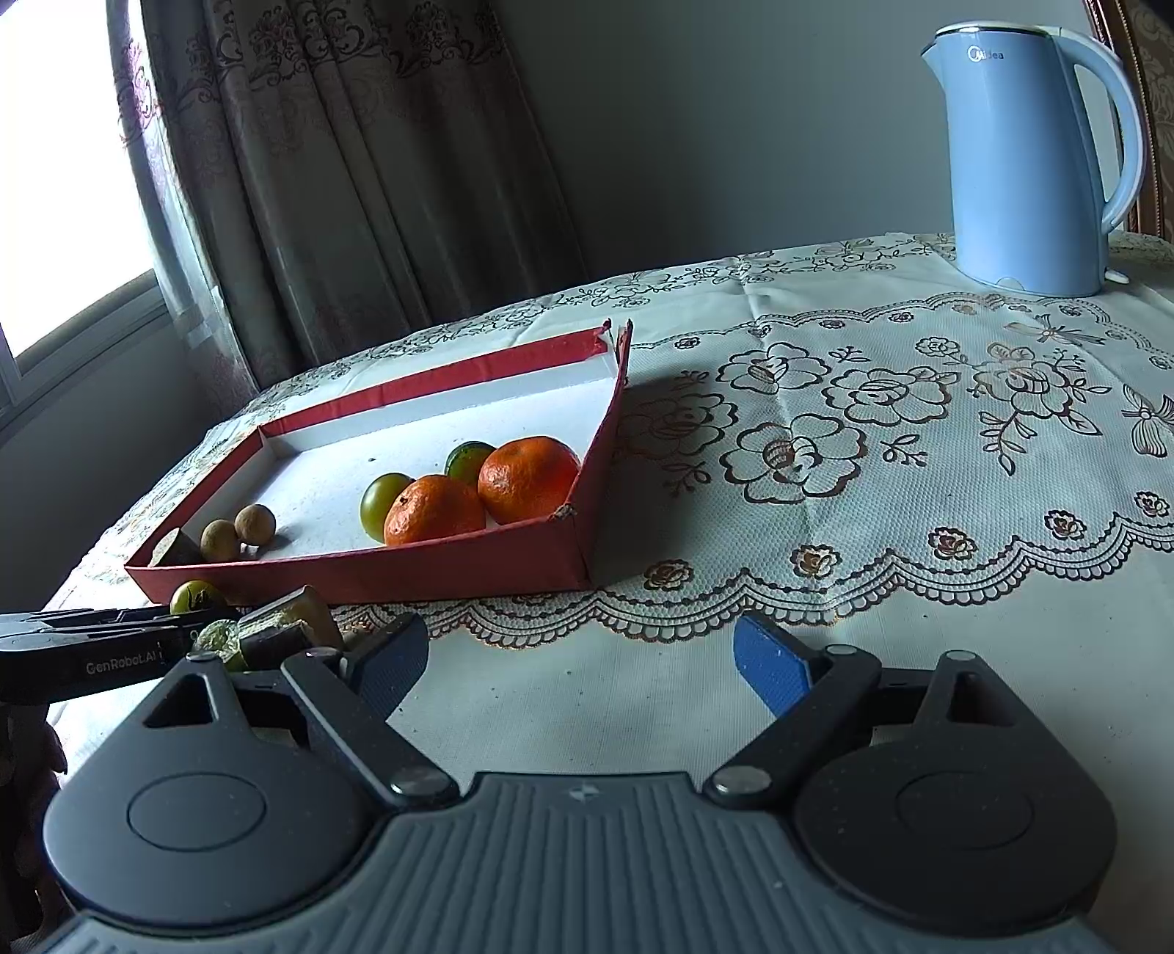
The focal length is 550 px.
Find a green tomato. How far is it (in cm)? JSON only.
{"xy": [376, 501], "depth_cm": 24.3}
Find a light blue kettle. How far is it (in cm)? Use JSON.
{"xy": [1017, 227], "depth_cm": 28.9}
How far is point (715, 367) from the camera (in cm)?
32.5
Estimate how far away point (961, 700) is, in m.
0.07
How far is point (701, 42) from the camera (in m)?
0.81
